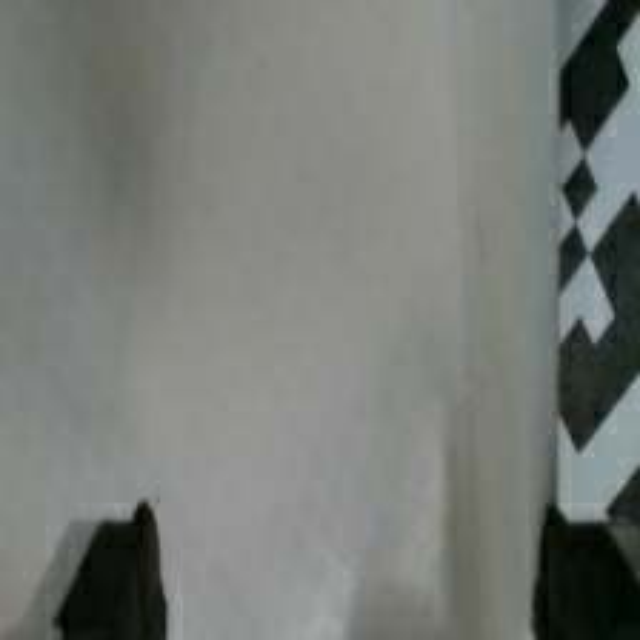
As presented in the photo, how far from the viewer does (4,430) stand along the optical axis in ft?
0.343

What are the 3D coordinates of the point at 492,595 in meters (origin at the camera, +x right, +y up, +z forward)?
(0.044, -0.041, 0.118)

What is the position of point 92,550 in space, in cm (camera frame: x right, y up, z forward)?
(-3.8, -2.2, 7.4)

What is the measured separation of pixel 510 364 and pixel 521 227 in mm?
17

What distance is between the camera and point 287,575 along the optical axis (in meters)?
0.115

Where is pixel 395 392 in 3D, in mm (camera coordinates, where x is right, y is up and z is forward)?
(17, -11, 109)

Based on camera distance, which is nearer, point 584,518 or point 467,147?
point 467,147

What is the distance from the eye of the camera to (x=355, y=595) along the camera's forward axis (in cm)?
11.7

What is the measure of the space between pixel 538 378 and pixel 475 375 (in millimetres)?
13

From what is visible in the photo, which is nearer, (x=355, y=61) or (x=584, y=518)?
(x=355, y=61)

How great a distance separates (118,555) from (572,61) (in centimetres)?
10.4

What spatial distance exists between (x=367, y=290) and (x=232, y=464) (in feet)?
0.131

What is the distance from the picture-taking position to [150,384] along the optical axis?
0.342 feet

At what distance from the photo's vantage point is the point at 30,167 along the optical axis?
9.5cm

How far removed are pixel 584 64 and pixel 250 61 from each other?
72mm

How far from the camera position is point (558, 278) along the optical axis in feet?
0.342

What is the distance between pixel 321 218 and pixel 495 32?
0.040 m

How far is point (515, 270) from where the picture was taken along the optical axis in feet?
0.302

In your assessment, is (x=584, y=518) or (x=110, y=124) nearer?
(x=110, y=124)

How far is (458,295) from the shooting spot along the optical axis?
0.105 m

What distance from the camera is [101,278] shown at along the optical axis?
0.100m
